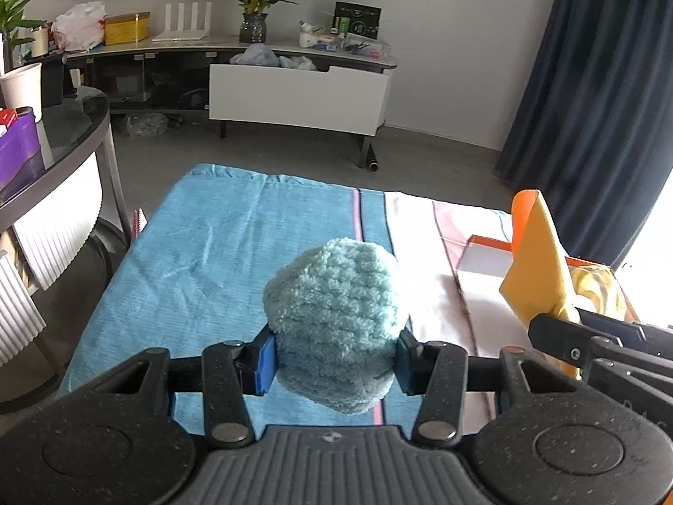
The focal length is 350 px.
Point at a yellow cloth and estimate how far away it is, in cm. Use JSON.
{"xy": [536, 286], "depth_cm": 15.9}
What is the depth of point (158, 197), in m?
1.056
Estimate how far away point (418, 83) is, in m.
1.461
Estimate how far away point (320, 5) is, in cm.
120.9
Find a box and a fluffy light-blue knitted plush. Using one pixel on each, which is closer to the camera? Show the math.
Box: at (128, 27), depth ≈ 105.0 cm
Fluffy light-blue knitted plush: at (335, 307), depth ≈ 12.3 cm
Compare the depths: 12.3 < 105.0
Closer: fluffy light-blue knitted plush
